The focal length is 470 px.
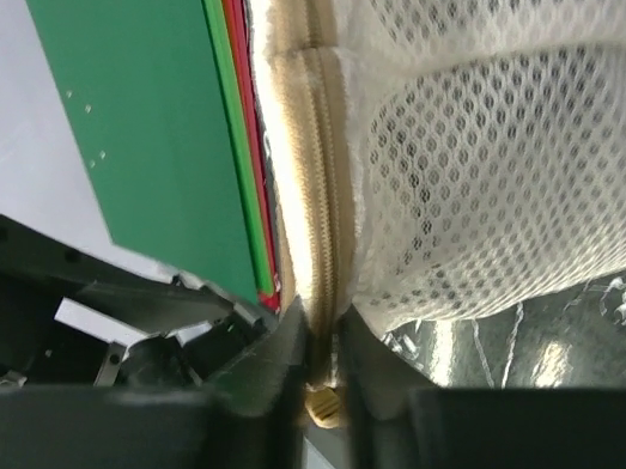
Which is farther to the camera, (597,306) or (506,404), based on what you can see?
(597,306)

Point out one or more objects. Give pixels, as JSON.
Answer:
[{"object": "tan zipper band", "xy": [314, 190]}]

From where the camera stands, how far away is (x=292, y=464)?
86mm

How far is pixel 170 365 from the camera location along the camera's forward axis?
494 millimetres

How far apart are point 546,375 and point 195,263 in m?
0.375

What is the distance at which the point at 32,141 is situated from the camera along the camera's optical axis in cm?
62.8

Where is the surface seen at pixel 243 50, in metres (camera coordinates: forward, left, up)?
(0.349, 0.051, 0.135)

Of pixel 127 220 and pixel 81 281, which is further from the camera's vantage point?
pixel 127 220

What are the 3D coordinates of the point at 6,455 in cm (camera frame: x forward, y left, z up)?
(3.1, 2.0, -1.5)

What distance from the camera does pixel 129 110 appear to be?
0.471m

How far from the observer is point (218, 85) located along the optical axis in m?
0.381

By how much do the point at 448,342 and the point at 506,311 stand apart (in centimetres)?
5.6

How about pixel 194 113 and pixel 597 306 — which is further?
pixel 194 113

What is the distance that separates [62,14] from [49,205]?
0.966 feet

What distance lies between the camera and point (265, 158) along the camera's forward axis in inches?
15.10

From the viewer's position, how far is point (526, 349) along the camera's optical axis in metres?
0.237

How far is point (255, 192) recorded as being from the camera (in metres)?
0.411

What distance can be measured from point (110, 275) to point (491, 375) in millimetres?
212
